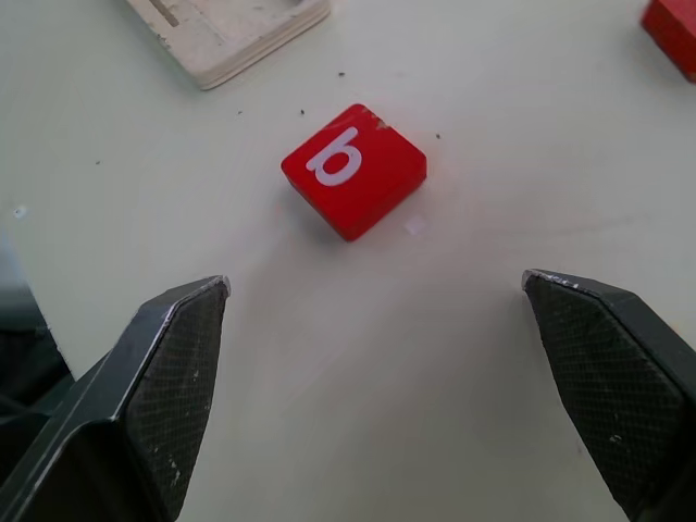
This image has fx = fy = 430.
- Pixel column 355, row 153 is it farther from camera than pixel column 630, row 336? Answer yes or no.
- Yes.
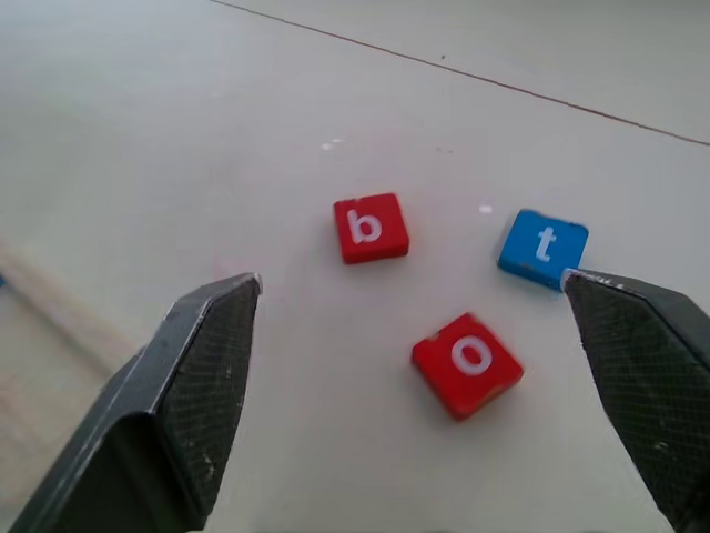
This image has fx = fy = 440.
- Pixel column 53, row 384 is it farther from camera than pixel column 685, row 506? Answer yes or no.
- Yes.
